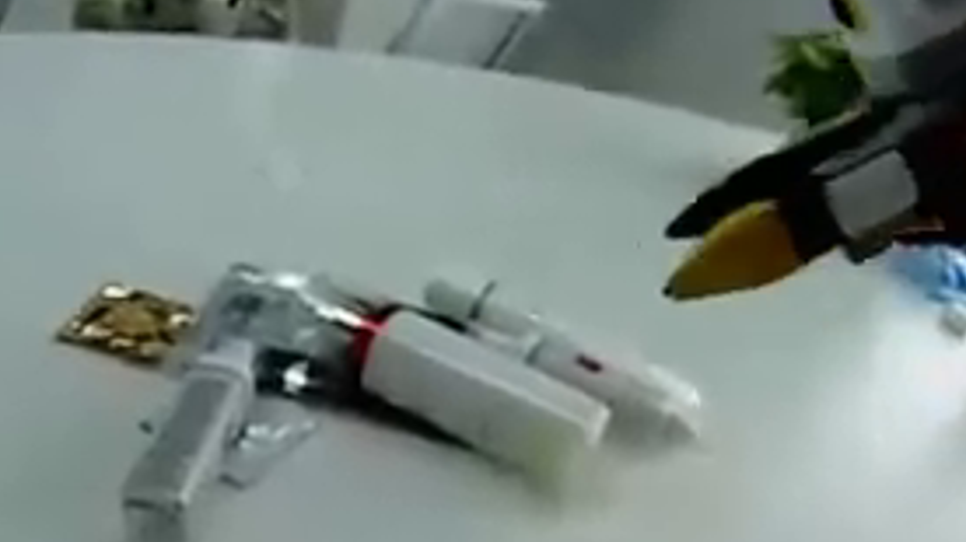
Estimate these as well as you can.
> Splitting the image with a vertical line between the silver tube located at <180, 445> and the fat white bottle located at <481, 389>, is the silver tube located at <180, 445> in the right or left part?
left
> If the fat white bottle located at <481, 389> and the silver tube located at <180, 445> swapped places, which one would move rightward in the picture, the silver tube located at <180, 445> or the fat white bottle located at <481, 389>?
the silver tube
